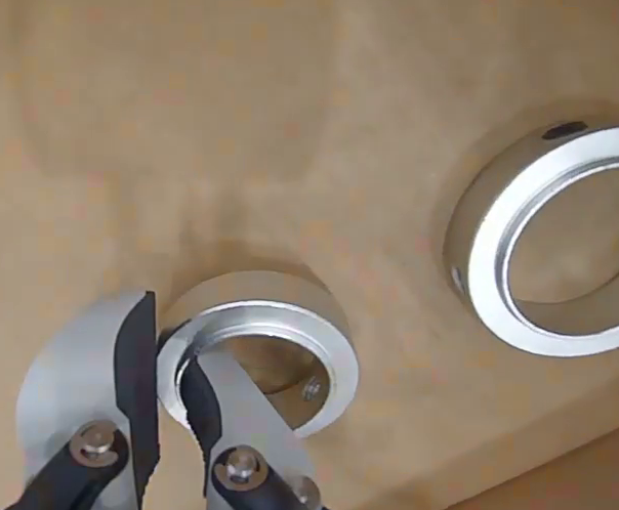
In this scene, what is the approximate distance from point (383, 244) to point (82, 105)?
7.7 centimetres

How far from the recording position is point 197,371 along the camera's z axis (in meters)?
0.105

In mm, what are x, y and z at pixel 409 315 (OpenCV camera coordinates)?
(24, 15, 132)

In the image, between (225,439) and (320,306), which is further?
(320,306)

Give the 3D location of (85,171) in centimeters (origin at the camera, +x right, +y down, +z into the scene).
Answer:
(-5.3, -2.1, 11.3)

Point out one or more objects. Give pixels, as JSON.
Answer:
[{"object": "larger silver metal ring", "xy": [584, 327]}, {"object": "small silver metal ring collar", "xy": [321, 331]}]

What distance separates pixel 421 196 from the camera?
12.2 centimetres

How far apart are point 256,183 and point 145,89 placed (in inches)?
1.27

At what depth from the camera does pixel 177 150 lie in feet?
0.374

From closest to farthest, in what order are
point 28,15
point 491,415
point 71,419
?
point 71,419 → point 28,15 → point 491,415

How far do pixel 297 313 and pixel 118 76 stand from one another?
0.065 meters

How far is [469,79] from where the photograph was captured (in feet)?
0.374

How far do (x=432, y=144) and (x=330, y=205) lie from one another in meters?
0.024

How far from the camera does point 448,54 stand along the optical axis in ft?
0.368

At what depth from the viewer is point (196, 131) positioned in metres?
0.113

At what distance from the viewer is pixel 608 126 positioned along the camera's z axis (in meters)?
0.110

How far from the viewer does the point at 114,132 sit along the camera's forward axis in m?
0.111

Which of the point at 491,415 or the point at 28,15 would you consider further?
the point at 491,415
